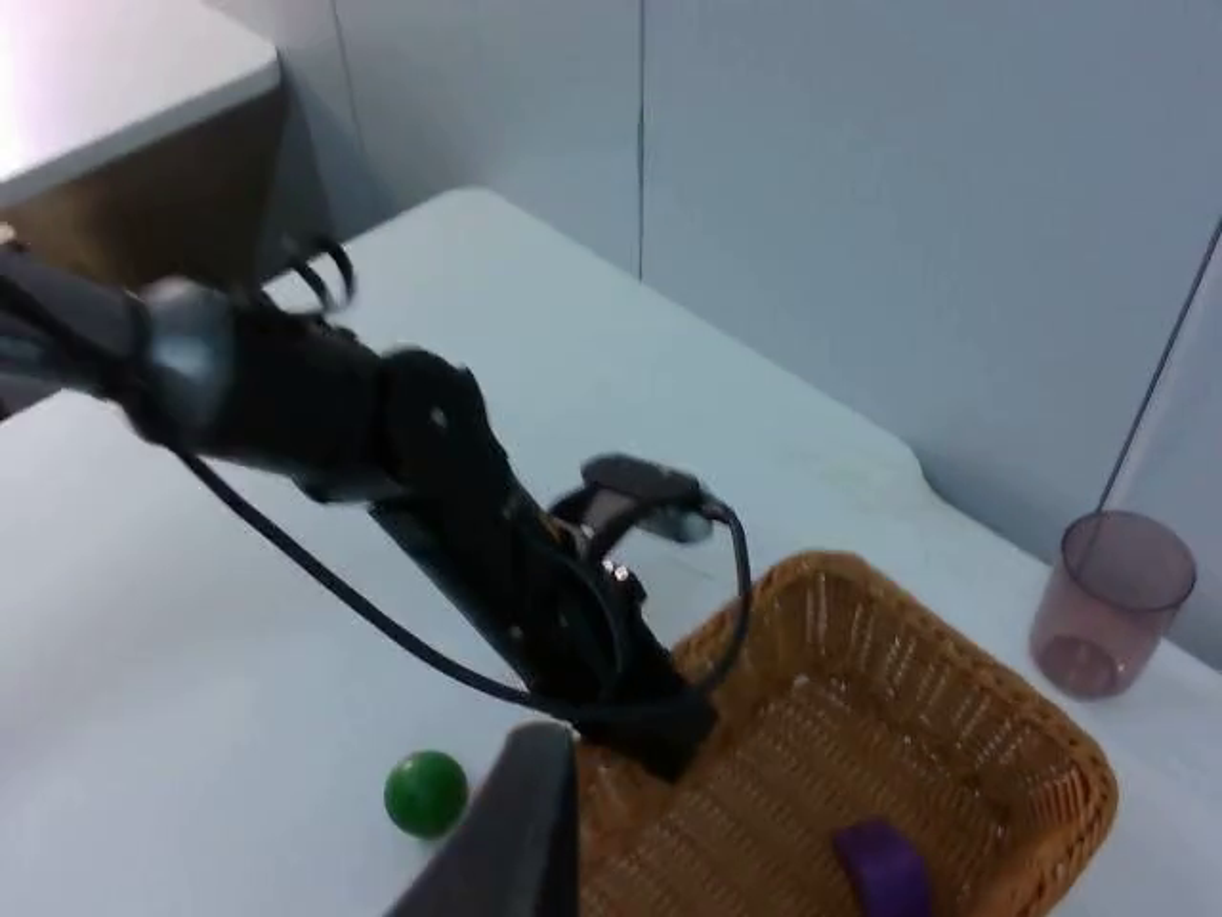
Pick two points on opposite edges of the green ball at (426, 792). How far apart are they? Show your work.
Actual size: about 4.4 cm
Endpoints: (396, 824), (456, 763)
Size in the image = sqrt((456 - 396)^2 + (824 - 763)^2) = 86 px
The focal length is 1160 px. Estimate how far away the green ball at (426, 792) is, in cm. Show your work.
Distance = focal length * actual size / size in the image = 1160 * 4.4 / 86 = 59.3 cm
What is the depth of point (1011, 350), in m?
0.732
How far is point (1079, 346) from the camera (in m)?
0.691
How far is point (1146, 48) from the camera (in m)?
0.571
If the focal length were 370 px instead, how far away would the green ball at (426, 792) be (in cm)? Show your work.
Distance = focal length * actual size / size in the image = 370 * 4.4 / 86 = 18.9 cm
